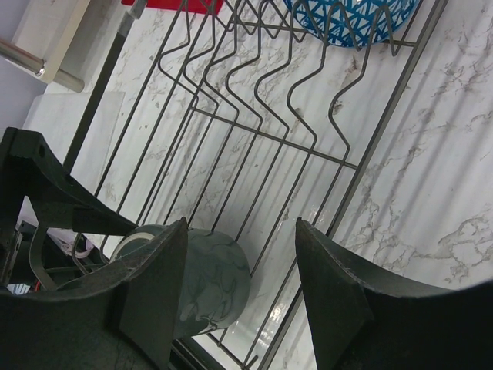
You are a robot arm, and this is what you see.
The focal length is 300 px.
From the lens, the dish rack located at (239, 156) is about 32.7 centimetres away.
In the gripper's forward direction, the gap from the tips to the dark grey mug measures 1.5 centimetres.
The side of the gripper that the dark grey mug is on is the left.
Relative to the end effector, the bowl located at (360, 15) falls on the right.
